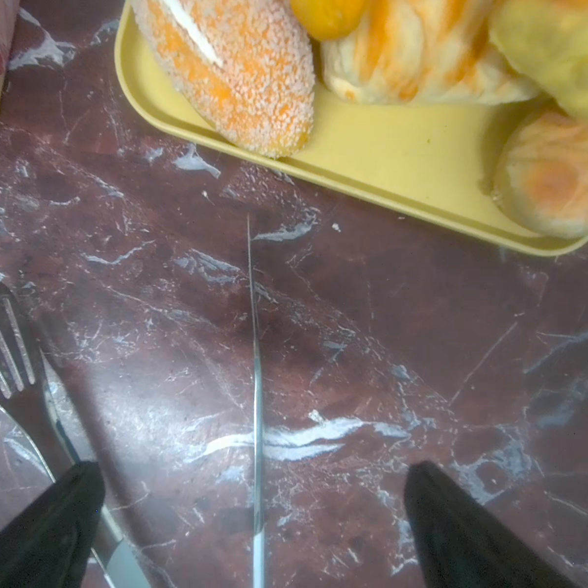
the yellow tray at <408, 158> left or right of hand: right
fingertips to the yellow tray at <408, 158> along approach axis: 13 centimeters
